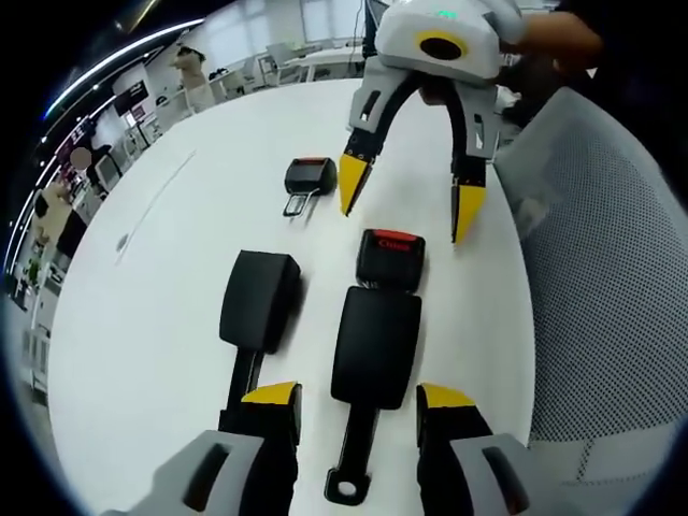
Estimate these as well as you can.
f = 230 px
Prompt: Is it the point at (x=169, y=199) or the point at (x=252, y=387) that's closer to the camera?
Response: That's the point at (x=252, y=387).

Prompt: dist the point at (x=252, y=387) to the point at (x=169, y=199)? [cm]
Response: It comes to 34.8 centimeters.

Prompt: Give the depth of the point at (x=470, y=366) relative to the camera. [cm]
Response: Roughly 15.4 centimeters.

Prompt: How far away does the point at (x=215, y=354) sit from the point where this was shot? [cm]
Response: Close to 16.7 centimeters.

